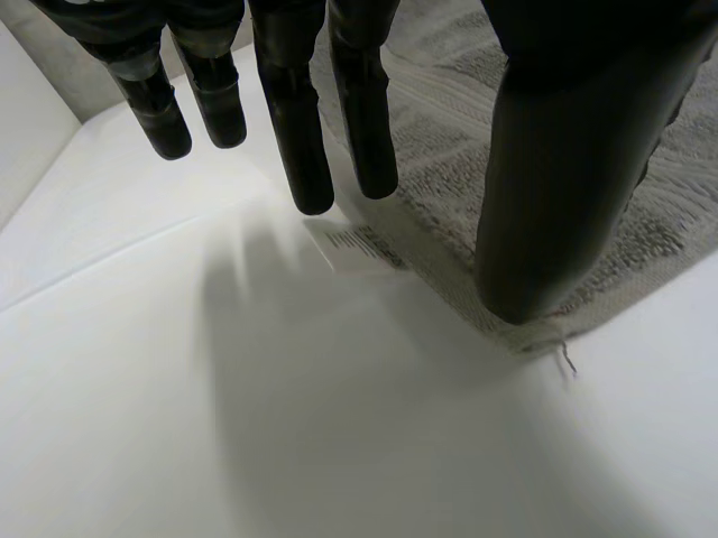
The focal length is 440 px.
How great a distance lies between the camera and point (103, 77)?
0.665 m

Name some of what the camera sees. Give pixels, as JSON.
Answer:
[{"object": "small label", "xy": [357, 248]}]

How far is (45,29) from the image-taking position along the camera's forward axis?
61.7cm
